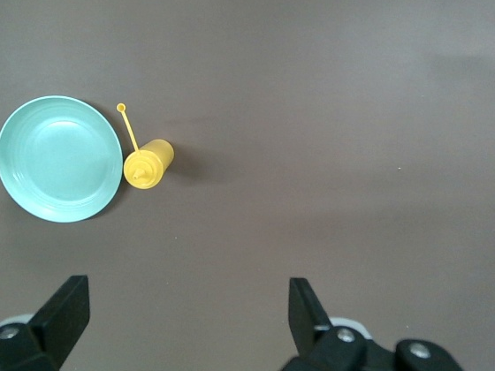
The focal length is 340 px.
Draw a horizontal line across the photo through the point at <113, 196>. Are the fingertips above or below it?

Below

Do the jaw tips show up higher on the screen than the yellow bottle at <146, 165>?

No

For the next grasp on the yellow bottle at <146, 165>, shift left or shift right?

Left

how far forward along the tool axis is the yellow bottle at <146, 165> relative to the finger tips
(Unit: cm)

24.2 centimetres

